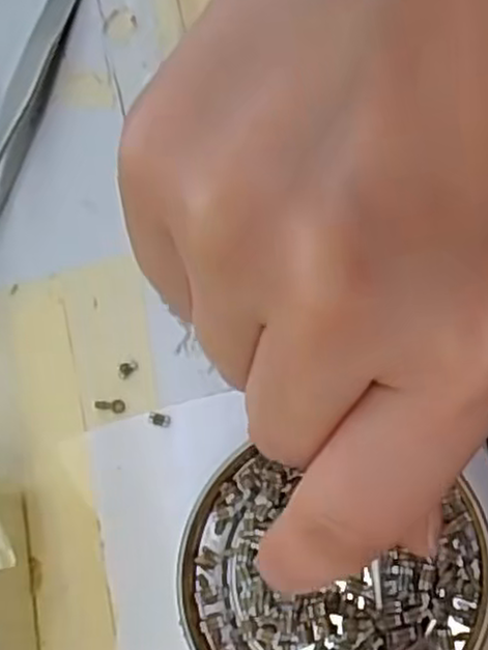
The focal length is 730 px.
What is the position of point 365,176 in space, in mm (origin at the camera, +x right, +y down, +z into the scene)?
(17, -20, 97)

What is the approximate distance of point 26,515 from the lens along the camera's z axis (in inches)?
8.33

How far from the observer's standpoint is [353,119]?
0.100m

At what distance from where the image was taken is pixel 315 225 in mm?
97

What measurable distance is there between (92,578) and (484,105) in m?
0.162

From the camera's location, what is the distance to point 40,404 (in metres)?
0.224

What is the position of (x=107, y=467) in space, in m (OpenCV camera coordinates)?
(-0.037, 0.040, 0.214)

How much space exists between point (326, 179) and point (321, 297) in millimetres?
16

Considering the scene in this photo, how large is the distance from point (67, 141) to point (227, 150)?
16.1cm

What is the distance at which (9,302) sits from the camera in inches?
9.31

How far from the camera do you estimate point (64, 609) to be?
203mm

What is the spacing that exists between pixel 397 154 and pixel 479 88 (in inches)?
0.64

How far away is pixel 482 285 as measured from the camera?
0.095 m

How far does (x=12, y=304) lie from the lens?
236 millimetres

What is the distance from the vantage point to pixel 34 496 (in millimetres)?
214

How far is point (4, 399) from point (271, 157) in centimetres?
15.1

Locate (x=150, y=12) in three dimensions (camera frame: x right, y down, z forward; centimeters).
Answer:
(-3.1, -10.9, 26.3)
